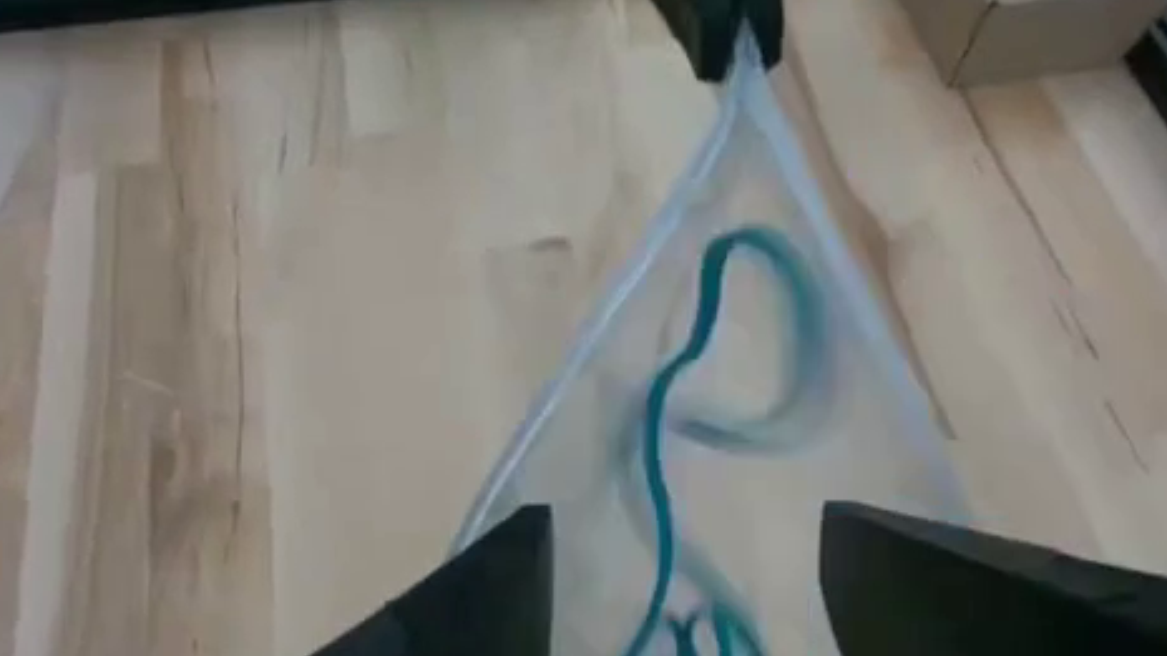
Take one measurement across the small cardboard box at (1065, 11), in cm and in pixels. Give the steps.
Real span ≈ 12.3 cm
Edge pixels: (909, 11), (1165, 11)
Span in the image = 1165 − 909 = 256 px
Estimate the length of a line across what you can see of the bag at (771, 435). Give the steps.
Real span ≈ 17.2 cm
Edge pixels: (515, 439), (940, 434)
Span in the image = √((940 − 515)² + (439 − 434)²) = 425 px
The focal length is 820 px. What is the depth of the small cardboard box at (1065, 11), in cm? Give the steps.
Distance from the camera = focal length × real span ÷ span in the image = 820 × 12.3 ÷ 256 = 39.4 cm
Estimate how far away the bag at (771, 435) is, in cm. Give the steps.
Distance from the camera = focal length × real span ÷ span in the image = 820 × 17.2 ÷ 425 = 33.2 cm
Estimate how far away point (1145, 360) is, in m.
0.35
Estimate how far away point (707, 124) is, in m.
0.40
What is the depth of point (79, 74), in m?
0.39
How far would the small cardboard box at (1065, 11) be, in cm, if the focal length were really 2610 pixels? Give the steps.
Distance from the camera = focal length × real span ÷ span in the image = 2610 × 12.3 ÷ 256 = 125.4 cm
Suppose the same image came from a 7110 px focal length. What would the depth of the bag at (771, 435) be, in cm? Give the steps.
Distance from the camera = focal length × real span ÷ span in the image = 7110 × 17.2 ÷ 425 = 287.7 cm
